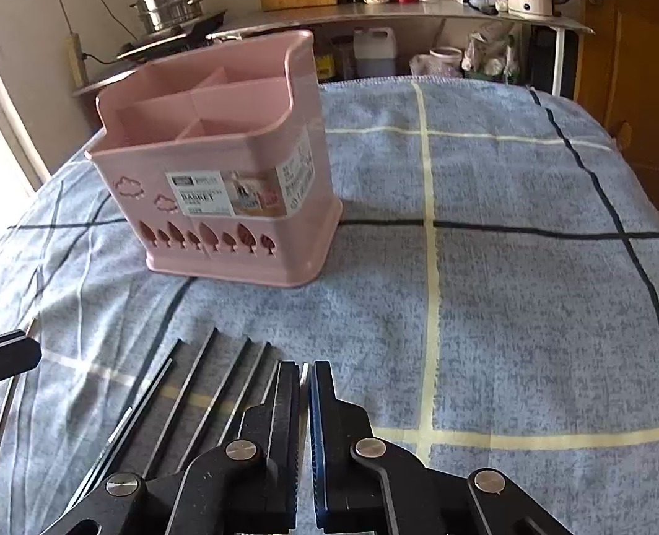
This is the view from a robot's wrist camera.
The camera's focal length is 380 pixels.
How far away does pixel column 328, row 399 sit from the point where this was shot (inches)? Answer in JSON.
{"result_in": 3.8}
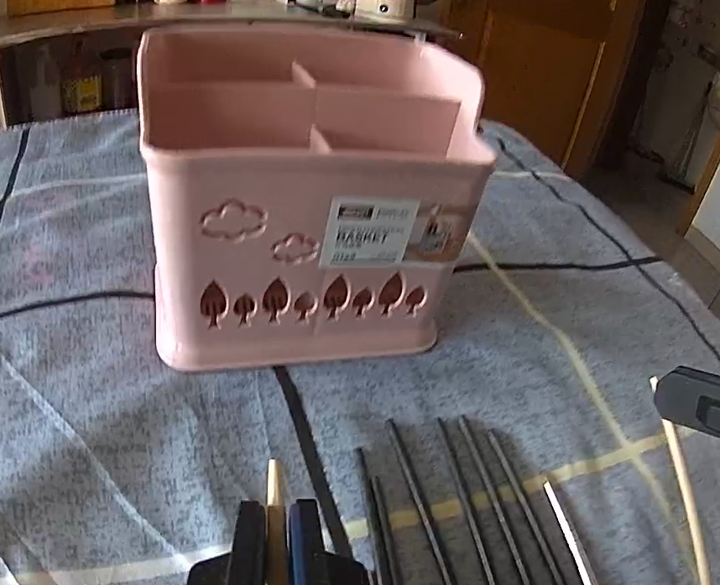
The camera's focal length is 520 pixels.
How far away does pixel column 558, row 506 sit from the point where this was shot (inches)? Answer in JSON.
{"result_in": 8.3}
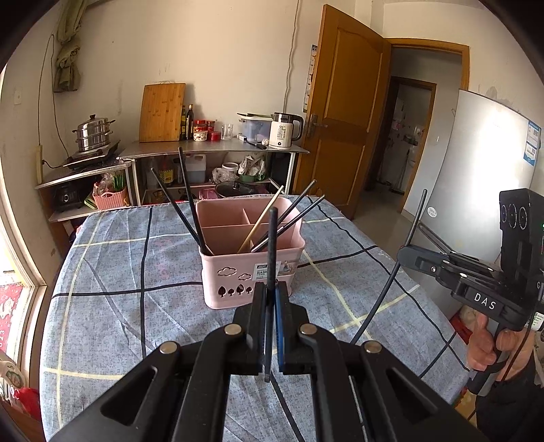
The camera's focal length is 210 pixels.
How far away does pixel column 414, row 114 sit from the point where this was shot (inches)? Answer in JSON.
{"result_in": 97.3}
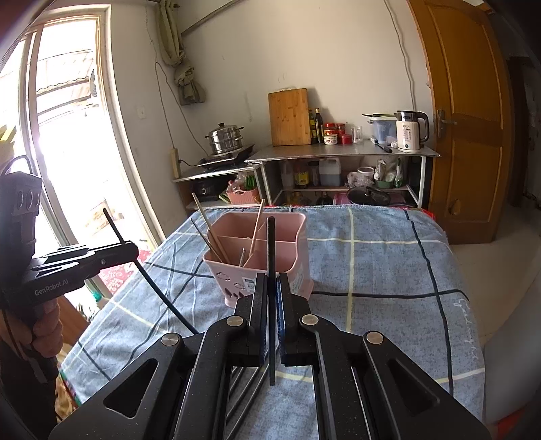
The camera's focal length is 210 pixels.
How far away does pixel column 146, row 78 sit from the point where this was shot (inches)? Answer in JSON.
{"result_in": 41.6}
